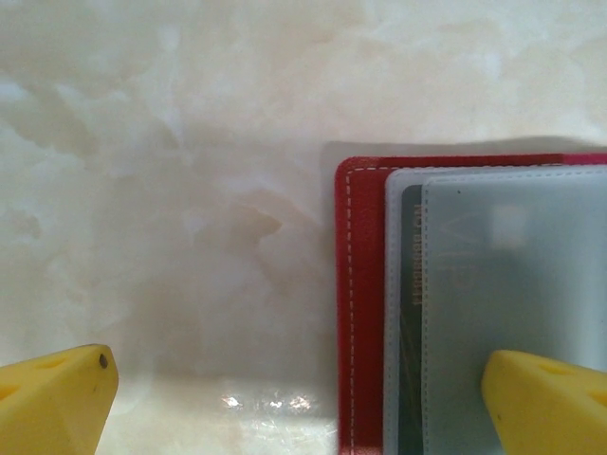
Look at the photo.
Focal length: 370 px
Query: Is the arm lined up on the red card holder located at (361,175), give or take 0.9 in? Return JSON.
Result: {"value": false}
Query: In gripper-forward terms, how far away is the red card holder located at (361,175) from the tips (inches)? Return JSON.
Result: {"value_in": 1.0}
